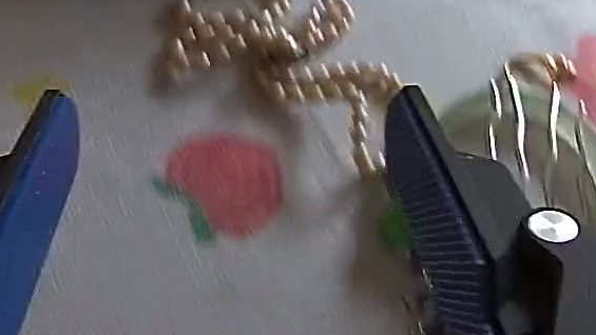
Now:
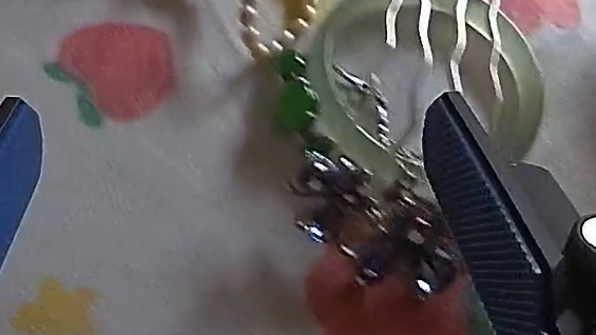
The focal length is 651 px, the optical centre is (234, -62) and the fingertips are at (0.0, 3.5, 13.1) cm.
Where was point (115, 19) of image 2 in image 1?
[220, 131]
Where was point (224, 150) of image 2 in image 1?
[334, 265]
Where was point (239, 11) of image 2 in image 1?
[350, 128]
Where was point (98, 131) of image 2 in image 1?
[212, 247]
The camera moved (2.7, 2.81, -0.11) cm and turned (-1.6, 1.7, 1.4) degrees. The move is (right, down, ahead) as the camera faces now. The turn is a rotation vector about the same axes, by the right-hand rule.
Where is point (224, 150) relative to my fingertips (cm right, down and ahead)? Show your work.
Match in image 1: (334, 265)
Lens distortion: too large to triangulate
Depth by eye ~ 16.1 cm
Right of the camera ~ -0.3 cm
Down from the camera ~ 5.5 cm
Offset = (right, down, depth) - fingertips = (-0.3, 5.5, 16.1) - (0.0, 3.5, 13.1) = (-0.3, 2.0, 3.0) cm
Would closing now pinch that exact spot? no
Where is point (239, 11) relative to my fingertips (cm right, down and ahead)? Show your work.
Match in image 1: (350, 128)
Lens distortion: too large to triangulate
Depth by eye ~ 19.4 cm
Right of the camera = (x - centre x) * depth / focal length = (239 - 234) * 19.4 / 651 = 0.1 cm
Down from the camera = (y - centre y) * depth / focal length = (11 - (-62)) * 19.4 / 651 = 2.2 cm
Offset = (right, down, depth) - fingertips = (0.1, 2.2, 19.4) - (0.0, 3.5, 13.1) = (0.1, -1.3, 6.3) cm
Would closing now pinch that exact spot? no
